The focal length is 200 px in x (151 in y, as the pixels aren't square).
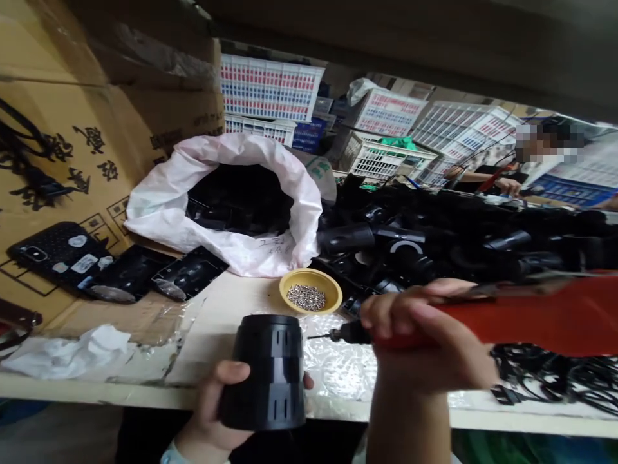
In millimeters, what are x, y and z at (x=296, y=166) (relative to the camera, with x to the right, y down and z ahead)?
(-22, -145, 338)

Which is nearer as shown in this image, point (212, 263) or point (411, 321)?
point (411, 321)

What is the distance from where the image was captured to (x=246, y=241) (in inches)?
17.14

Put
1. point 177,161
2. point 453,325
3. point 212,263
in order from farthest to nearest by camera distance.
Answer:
point 212,263
point 177,161
point 453,325

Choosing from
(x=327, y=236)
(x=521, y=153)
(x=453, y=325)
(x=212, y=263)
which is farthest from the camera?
(x=521, y=153)

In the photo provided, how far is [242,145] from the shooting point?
0.316m

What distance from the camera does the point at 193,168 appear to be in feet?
1.086

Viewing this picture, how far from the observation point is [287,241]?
476 mm

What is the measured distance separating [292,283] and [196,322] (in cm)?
17.8

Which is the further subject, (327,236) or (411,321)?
(327,236)

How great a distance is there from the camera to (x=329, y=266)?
15.61 inches

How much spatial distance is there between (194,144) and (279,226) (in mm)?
273

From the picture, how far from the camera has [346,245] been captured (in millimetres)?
426

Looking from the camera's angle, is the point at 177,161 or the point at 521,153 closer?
the point at 177,161

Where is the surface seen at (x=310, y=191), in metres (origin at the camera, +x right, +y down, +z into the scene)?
(0.001, -0.099, 0.376)

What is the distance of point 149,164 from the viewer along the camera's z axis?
358 millimetres

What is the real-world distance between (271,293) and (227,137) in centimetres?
36.8

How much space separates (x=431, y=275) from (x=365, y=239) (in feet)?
0.478

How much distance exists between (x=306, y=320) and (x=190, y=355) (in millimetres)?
181

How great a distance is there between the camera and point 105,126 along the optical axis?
0.244 metres

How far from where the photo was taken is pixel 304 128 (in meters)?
2.804

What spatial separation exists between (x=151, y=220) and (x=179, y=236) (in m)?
0.062

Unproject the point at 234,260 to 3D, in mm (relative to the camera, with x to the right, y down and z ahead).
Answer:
(-147, 73, 385)
